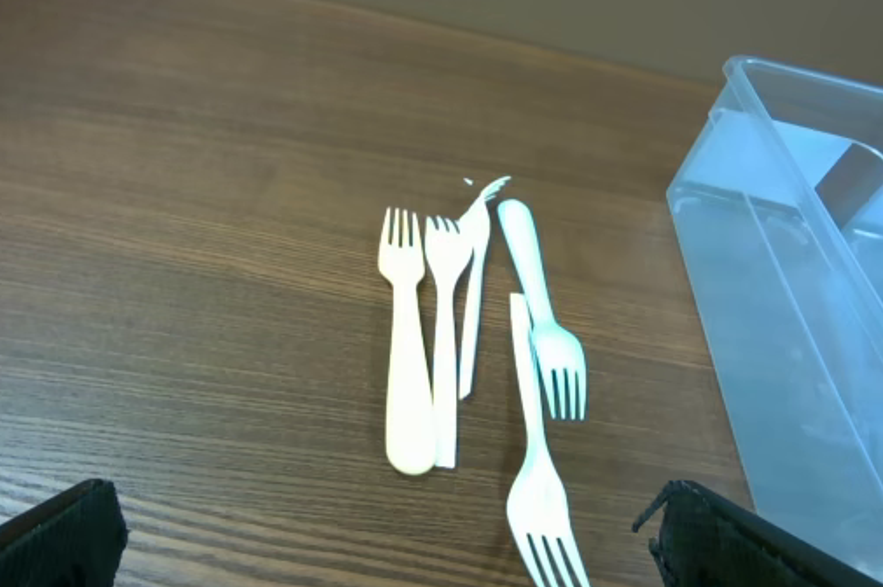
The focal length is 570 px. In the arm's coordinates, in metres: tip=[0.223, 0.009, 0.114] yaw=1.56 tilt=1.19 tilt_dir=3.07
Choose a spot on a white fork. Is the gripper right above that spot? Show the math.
White fork: at (411, 430)
Going straight down, the gripper lands: below the picture
Offset right in the picture ≈ 0.029 m
Offset up in the picture ≈ 0.085 m
Picture right, in the arm's axes = (cos(yaw), sin(yaw)) = (cos(1.56), sin(1.56)) = (0.011, 1.000)
Picture up, in the arm's axes = (-sin(yaw), cos(yaw)) = (-1.000, 0.011)
Move = offset right × picture right + offset up × picture up = 0.029 × (0.011, 1.000) + 0.085 × (-1.000, 0.011) = (-0.085, 0.030) m
New position = tip + move = (0.223, 0.009) + (-0.085, 0.030) = (0.138, 0.039) m
Distance to move = √((-0.085)² + 0.030²) = 0.090 m
Lined up (within 0.02 m)? 0.090 ≥ 0.02, so no
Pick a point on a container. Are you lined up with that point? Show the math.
Container: at (810, 191)
Going straight down, the gripper lands: below the picture
Offset right in the picture ≈ 0.197 m
Offset up in the picture ≈ 0.174 m
Picture right, in the arm's axes = (cos(yaw), sin(yaw)) = (cos(1.56), sin(1.56)) = (0.011, 1.000)
Picture up, in the arm's axes = (-sin(yaw), cos(yaw)) = (-1.000, 0.011)
Move = offset right × picture right + offset up × picture up = 0.197 × (0.011, 1.000) + 0.174 × (-1.000, 0.011) = (-0.172, 0.199) m
New position = tip + move = (0.223, 0.009) + (-0.172, 0.199) = (0.051, 0.208) m
Distance to move = √((-0.172)² + 0.199²) = 0.263 m
Lined up (within 0.02 m)? 0.263 ≥ 0.02, so no
